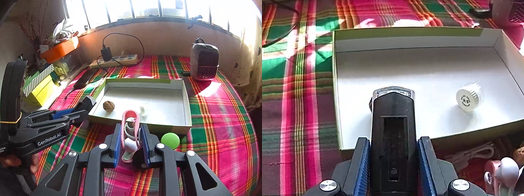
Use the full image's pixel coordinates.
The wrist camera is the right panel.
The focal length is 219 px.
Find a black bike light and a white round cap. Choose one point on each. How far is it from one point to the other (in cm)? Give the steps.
Black bike light: at (393, 141), depth ≈ 11.1 cm
White round cap: at (470, 96), depth ≈ 21.5 cm
Gap across the image ≈ 8.2 cm
Depth gap = 21.5 - 11.1 = 10.4 cm
Straight-line distance = √(gap across the image² + depth gap²) = √(8.2² + 10.4²) = 13.2 cm
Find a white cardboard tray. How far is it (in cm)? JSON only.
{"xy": [428, 56], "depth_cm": 27.8}
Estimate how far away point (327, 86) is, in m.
0.23
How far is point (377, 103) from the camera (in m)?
0.13
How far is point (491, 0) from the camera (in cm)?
44.9
